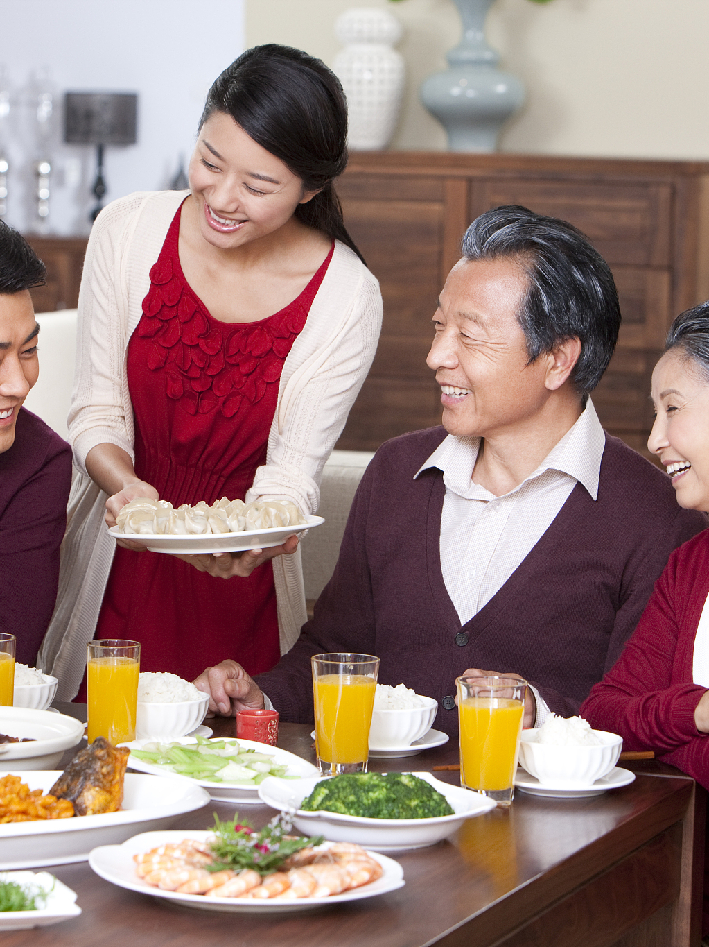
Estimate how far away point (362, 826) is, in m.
3.876
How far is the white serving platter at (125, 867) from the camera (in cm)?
373.8
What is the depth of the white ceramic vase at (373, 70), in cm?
985.8
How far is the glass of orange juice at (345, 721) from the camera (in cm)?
410.1
